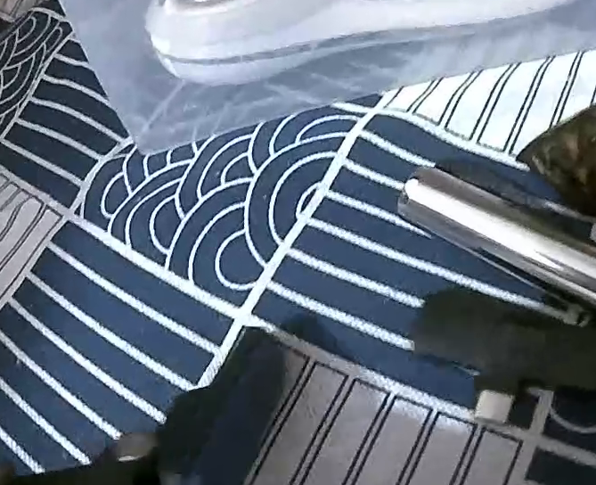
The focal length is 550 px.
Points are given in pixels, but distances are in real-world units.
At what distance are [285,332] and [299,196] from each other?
0.040 meters

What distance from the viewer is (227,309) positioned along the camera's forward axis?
0.139 metres

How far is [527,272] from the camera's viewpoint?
0.119m

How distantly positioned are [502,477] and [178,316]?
0.088 metres

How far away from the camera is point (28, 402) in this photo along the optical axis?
0.440ft

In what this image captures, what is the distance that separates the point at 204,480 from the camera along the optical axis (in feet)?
0.272

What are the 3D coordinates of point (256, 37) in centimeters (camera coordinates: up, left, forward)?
(5.6, 1.4, 14.5)

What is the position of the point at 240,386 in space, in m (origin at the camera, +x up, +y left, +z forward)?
(-0.027, 0.012, 0.100)

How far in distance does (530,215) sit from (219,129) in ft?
0.325

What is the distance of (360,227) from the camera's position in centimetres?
14.5

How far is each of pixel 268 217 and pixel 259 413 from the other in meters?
0.060

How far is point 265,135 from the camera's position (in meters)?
0.168

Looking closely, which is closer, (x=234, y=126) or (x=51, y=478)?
(x=51, y=478)

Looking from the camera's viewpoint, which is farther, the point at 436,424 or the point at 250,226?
the point at 250,226

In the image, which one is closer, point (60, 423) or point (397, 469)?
point (397, 469)

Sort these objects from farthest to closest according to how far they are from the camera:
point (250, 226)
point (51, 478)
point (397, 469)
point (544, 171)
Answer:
point (250, 226) > point (544, 171) > point (397, 469) > point (51, 478)

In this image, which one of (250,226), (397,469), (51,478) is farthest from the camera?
(250,226)

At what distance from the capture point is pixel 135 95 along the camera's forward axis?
0.506ft

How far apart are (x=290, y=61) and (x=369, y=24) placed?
0.99 inches

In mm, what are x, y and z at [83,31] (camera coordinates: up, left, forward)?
(53, 61, 132)

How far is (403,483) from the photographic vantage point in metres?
0.107

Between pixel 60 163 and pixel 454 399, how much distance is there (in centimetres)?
15.0

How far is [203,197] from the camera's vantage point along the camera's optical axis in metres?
0.160
